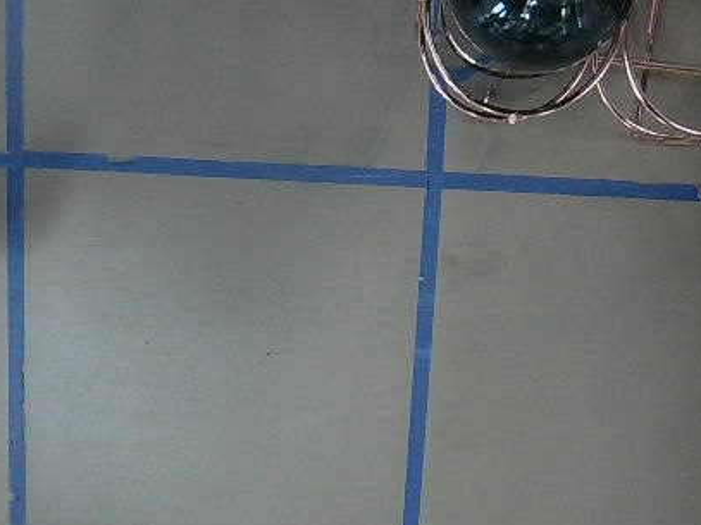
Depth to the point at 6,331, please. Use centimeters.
49.4 centimeters
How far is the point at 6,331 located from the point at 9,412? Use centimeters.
5.1 centimeters
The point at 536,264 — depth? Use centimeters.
46.6 centimeters
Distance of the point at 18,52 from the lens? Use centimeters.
47.0 centimeters
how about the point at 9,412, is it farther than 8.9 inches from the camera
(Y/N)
Y
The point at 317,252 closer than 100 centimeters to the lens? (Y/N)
Y
